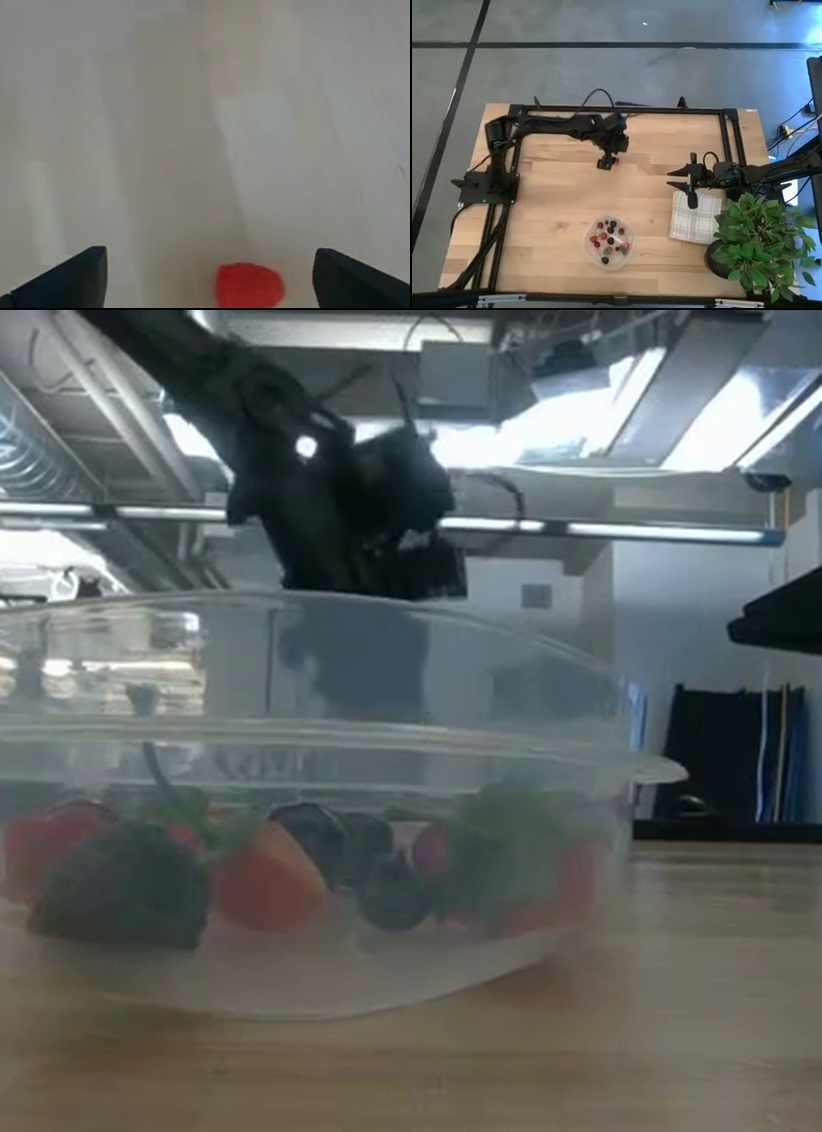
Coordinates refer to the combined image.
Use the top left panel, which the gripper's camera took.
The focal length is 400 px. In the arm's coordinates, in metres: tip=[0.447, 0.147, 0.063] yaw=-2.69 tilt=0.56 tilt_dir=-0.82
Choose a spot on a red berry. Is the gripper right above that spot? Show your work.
Red berry: pixel (248, 291)
Where the gripper would land: (227, 267)
Gap right in the picture ≈ 0.008 m
Gap up in the picture ≈ -0.009 m
Picture right, in the arm's axes = (cos(yaw), sin(yaw)) = (cos(-2.69), sin(-2.69)) = (-0.900, -0.436)
Picture up, in the arm's axes = (-sin(yaw), cos(yaw)) = (0.436, -0.900)
Move = gap right · picture right + gap up · picture up = 0.008 · (-0.900, -0.436) + (-0.009) · (0.436, -0.900) = (-0.011, 0.005) m
Goal = tip + move = (0.447, 0.147) + (-0.011, 0.005) = (0.436, 0.152) m
Length of the move = √((-0.011)² + 0.005²) = 0.012 m
Lined up (within 0.02 m)? 0.012 < 0.02, so yes
